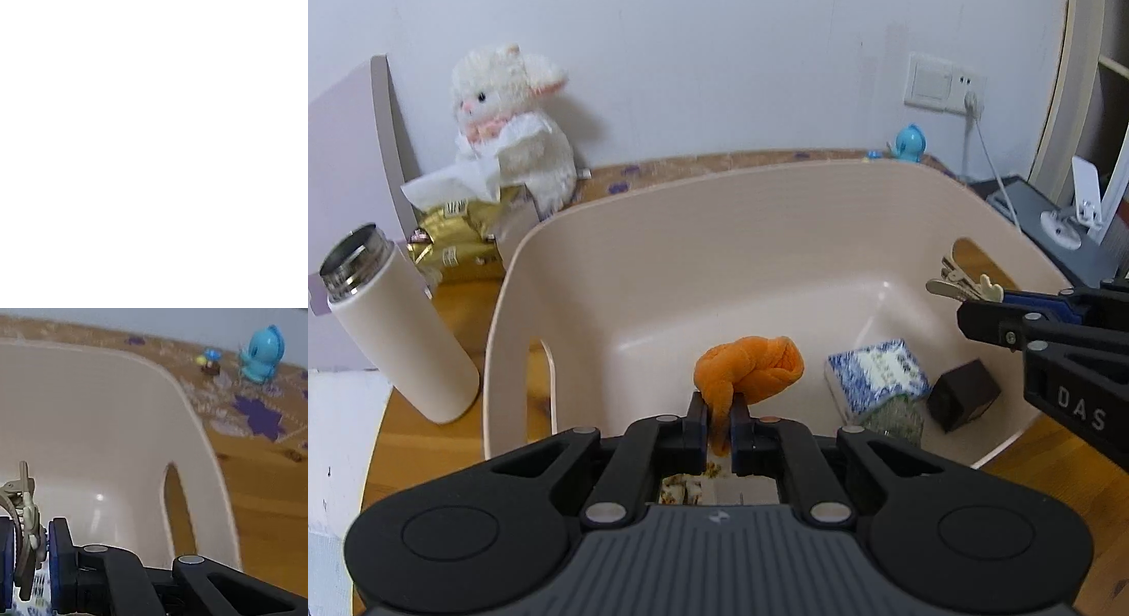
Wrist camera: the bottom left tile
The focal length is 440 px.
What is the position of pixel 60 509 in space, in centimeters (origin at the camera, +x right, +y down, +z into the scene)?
(-6.6, 3.4, 30.9)

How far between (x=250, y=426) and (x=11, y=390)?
26.8 centimetres

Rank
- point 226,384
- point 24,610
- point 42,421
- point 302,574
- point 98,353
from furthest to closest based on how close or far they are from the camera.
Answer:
point 226,384 → point 302,574 → point 42,421 → point 98,353 → point 24,610

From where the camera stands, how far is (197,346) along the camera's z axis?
0.571m

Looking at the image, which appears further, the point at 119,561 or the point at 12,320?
the point at 12,320

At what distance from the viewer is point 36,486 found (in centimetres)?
31.3

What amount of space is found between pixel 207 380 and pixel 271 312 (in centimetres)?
15.0

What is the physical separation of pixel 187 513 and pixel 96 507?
0.091 meters

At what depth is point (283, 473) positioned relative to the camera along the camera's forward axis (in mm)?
407

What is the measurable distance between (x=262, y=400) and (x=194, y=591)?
443 mm

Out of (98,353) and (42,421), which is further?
(42,421)

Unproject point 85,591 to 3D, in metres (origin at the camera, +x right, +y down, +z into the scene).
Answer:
(-0.014, 0.029, 0.095)

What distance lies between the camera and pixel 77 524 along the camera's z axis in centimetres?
30.3

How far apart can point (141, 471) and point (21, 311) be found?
36.6 centimetres

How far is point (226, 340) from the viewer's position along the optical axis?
0.577 metres

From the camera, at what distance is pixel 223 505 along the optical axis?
18.4 centimetres

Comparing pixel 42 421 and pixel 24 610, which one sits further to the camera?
pixel 42 421

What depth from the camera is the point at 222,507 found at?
0.184m

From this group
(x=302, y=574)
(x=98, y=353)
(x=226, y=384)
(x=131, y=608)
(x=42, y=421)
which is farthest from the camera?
(x=226, y=384)

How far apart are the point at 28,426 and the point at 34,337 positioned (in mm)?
262

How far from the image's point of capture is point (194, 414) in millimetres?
230

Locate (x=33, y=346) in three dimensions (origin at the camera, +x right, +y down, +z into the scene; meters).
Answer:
(-0.073, -0.071, 0.254)

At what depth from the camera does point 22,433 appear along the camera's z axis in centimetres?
28.9
